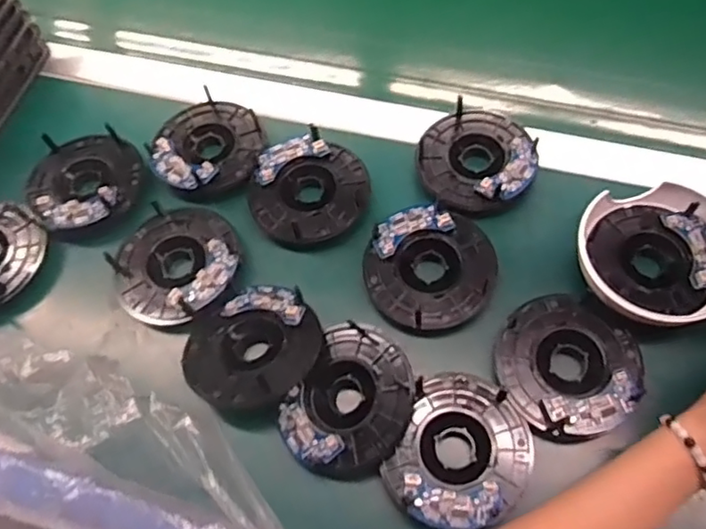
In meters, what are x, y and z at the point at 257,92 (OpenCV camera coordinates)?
(-0.097, -0.175, 0.620)

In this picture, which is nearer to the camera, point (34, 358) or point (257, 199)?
point (34, 358)

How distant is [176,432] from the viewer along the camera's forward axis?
427 mm

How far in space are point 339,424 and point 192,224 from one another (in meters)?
0.211

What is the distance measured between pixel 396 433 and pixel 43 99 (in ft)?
1.591

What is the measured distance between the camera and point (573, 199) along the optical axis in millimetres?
504

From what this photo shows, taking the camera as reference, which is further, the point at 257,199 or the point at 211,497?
the point at 257,199

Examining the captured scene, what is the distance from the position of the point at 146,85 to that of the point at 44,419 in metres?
0.353

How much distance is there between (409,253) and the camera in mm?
479

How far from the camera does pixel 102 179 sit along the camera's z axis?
1.796 ft

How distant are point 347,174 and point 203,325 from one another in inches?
6.87

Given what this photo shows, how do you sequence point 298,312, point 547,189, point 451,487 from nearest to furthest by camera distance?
point 451,487 → point 298,312 → point 547,189

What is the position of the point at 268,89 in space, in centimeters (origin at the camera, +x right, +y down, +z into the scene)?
(-8.5, -17.7, 61.8)

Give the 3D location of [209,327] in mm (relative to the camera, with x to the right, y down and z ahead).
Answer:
(-109, 48, 470)

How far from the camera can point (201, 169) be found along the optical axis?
0.526 meters

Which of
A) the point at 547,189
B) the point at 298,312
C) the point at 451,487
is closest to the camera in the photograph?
the point at 451,487

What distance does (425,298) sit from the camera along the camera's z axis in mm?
468

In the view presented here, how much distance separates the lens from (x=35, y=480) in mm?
332

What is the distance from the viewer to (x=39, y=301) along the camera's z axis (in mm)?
526

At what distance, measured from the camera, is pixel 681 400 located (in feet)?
1.394

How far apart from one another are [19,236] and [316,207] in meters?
0.248

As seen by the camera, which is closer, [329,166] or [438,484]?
[438,484]

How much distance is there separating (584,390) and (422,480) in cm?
12.9
